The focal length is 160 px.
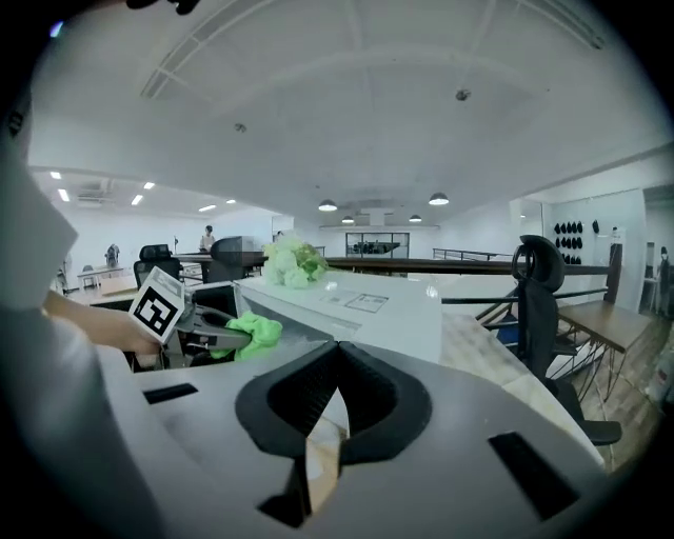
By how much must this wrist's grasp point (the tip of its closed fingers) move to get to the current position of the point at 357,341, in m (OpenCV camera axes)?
(0.025, 0.020, 0.033)

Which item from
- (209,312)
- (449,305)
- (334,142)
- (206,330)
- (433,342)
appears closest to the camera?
(433,342)

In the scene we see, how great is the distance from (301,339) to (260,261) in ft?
2.31

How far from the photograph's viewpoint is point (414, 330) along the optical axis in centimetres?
15.1

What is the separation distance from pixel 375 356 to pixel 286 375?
0.164 feet

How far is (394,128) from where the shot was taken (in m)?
2.47

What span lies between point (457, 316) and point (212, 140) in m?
3.52

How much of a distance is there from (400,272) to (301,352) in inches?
31.86

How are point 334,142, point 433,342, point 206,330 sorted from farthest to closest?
point 334,142
point 206,330
point 433,342

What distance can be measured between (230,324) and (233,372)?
0.23m

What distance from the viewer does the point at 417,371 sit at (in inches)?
2.55

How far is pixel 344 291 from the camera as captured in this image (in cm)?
29.6

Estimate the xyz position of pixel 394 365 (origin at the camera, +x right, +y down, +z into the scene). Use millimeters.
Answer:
(29, 53, 72)

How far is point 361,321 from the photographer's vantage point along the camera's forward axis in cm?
17.4

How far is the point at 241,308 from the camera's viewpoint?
1.170 ft

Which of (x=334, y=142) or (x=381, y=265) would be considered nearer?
(x=381, y=265)

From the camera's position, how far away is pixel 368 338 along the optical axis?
0.462ft

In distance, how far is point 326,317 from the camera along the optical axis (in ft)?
0.65

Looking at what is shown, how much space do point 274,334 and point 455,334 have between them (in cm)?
64.7

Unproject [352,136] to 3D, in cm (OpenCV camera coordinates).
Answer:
(27.1, -255.6, 265.9)

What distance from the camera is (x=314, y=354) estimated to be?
0.09 m

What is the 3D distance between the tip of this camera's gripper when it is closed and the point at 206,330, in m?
0.22

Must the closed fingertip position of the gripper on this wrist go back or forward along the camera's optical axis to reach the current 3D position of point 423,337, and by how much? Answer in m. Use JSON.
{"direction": "forward", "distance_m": 0.030}

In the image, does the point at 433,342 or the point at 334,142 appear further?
the point at 334,142

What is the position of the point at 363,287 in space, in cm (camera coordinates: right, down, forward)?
(5.1, 4.7, 31.5)

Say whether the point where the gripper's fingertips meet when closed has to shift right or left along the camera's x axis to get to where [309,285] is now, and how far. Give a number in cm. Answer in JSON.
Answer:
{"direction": "left", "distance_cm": 5.4}

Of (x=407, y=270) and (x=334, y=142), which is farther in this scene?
(x=334, y=142)
